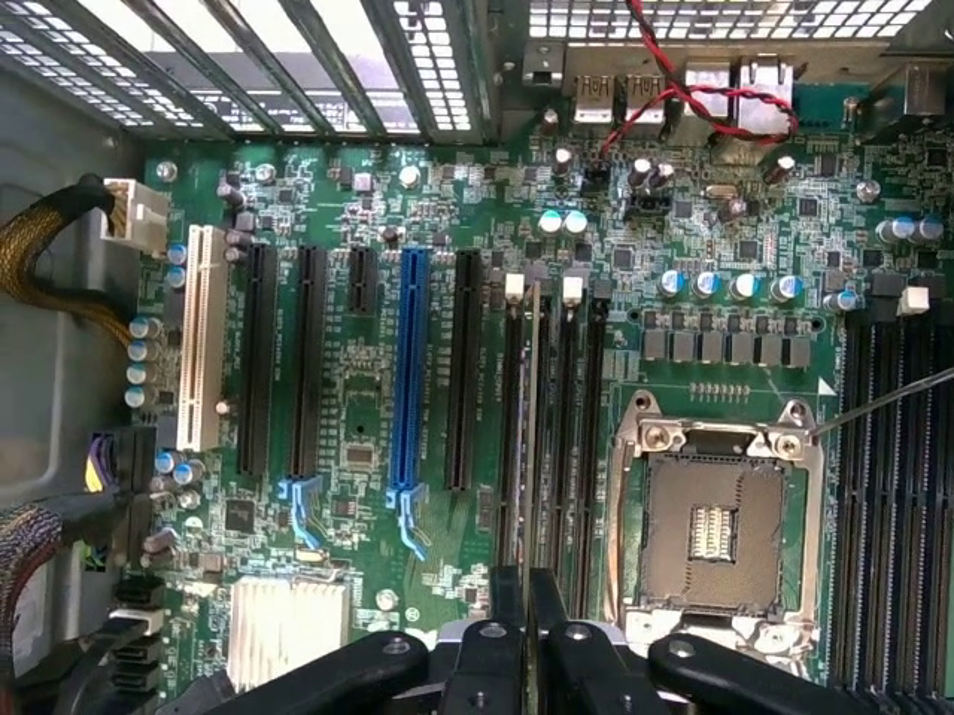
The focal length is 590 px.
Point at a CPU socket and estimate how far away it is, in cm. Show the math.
Location: (716, 522)
Edge pixels: (606, 526), (822, 537)
Apparent span = sqrt((822 - 606)^2 + (537 - 526)^2) = 216 px
Physical span: about 7.9 cm
Depth = focal length * physical span / apparent span = 590 * 7.9 / 216 = 21.6 cm
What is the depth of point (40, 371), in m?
0.203
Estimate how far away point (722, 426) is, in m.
0.216
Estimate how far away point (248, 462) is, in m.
0.225
